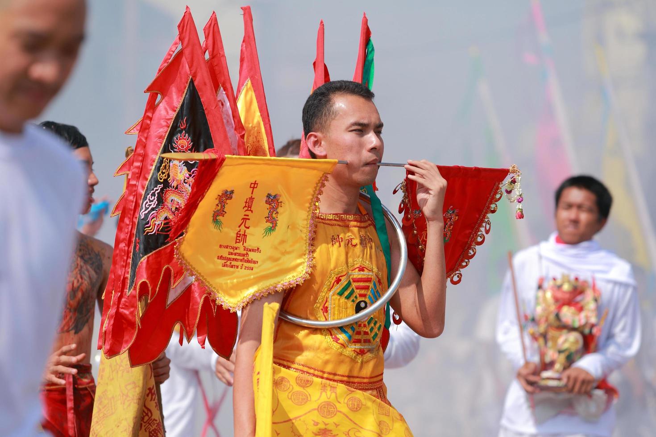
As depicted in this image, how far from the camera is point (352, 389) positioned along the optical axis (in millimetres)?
4234

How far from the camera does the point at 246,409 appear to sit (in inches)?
159

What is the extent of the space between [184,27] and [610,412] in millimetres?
4670

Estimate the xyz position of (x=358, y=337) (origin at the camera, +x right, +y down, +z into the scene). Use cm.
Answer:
(8, 32, 435)

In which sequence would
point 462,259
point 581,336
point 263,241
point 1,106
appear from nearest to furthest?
point 1,106
point 263,241
point 462,259
point 581,336

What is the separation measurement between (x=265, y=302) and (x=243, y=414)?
34 centimetres

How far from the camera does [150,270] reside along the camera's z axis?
177 inches

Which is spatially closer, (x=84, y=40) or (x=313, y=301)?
(x=84, y=40)

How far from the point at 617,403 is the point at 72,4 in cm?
1062

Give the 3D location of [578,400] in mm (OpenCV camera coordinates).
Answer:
(1303, 948, 8406)

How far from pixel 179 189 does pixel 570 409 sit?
175 inches

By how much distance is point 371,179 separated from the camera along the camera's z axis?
4516 mm

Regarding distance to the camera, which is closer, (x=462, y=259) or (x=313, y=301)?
(x=313, y=301)

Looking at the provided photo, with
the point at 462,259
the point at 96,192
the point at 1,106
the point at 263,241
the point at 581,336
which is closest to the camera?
the point at 1,106

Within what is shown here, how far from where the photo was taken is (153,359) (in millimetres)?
4797

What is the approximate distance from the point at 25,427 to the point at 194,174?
2.62 meters

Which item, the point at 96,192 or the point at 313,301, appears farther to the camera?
the point at 96,192

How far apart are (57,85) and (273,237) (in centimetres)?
239

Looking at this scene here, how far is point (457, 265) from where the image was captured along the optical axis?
512 centimetres

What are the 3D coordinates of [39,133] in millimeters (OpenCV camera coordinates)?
(-367, -108, 2053)

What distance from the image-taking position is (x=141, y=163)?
473cm

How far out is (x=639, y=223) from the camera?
13062mm

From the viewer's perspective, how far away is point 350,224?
4.59 metres
